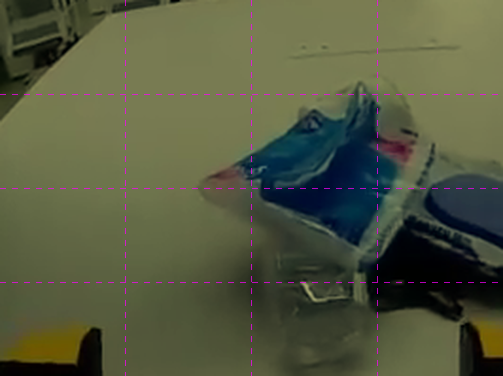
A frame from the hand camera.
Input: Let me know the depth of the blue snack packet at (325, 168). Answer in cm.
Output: 20.6
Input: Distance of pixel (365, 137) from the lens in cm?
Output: 24.8
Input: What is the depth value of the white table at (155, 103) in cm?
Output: 49.4
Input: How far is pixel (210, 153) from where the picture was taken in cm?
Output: 38.3
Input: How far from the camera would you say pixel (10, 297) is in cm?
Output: 25.4
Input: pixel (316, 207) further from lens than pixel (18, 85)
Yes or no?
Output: No.
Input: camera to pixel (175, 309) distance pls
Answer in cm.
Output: 24.2
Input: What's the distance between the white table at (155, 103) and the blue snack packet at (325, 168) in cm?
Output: 34.4
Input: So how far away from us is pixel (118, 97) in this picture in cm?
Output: 52.9
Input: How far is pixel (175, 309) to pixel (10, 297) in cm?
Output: 13.4
